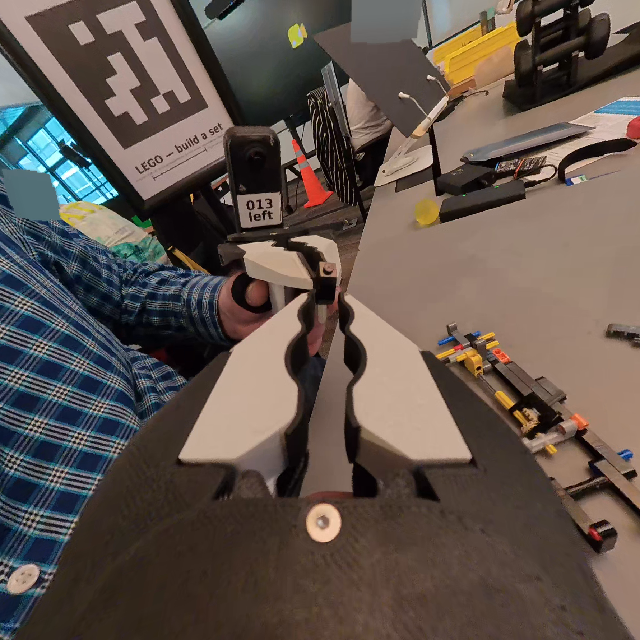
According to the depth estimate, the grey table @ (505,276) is 0.337 m from the camera.
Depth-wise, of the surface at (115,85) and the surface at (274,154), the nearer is the surface at (274,154).
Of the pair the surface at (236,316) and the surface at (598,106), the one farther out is the surface at (598,106).
